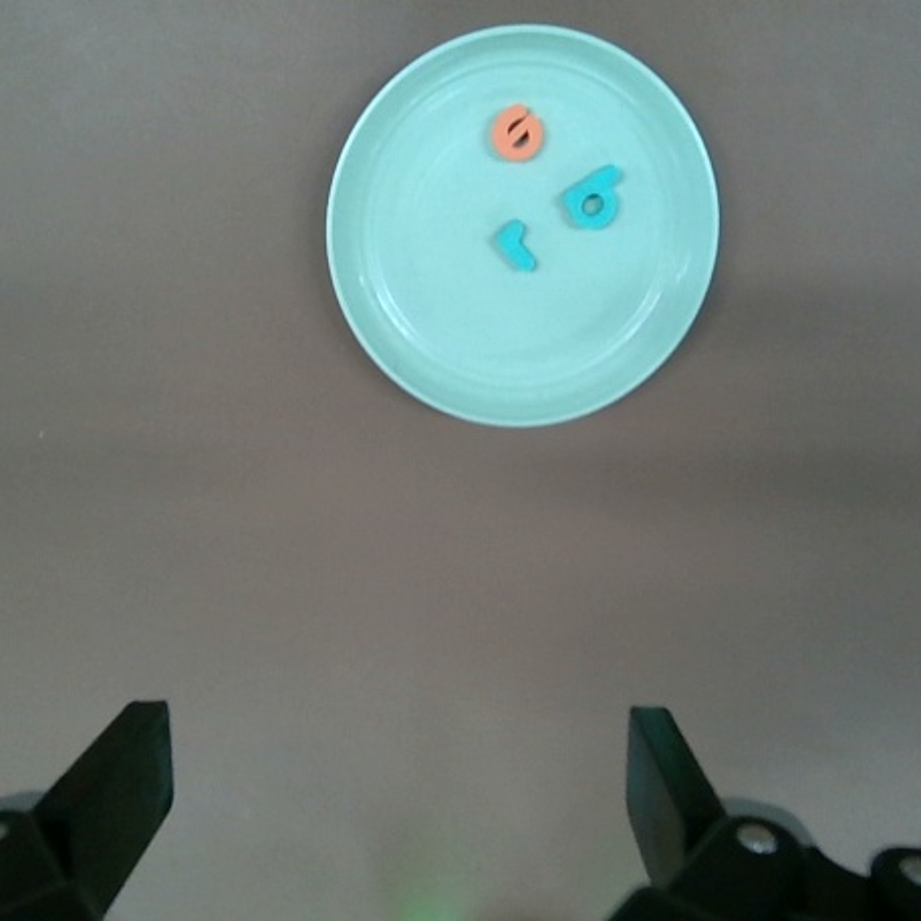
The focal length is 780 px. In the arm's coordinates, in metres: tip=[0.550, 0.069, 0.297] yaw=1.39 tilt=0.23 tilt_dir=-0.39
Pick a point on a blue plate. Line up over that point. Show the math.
Blue plate: at (496, 337)
Spot straight below the gripper: (458, 373)
Error right in the image ≈ 0.022 m
Error up in the image ≈ 0.019 m
Image right, in the arm's axes = (cos(yaw), sin(yaw)) = (cos(1.39), sin(1.39)) = (0.180, 0.984)
Image up, in the arm's axes = (-sin(yaw), cos(yaw)) = (-0.984, 0.180)
Move = error right · image right + error up · image up = 0.022 · (0.180, 0.984) + 0.019 · (-0.984, 0.180) = (-0.015, 0.025) m
New position = tip + move = (0.550, 0.069) + (-0.015, 0.025) = (0.535, 0.094) m
Length of the move = √((-0.015)² + 0.025²) = 0.029 m
Already lined up (within 0.02 m)? 0.029 ≥ 0.02, so no
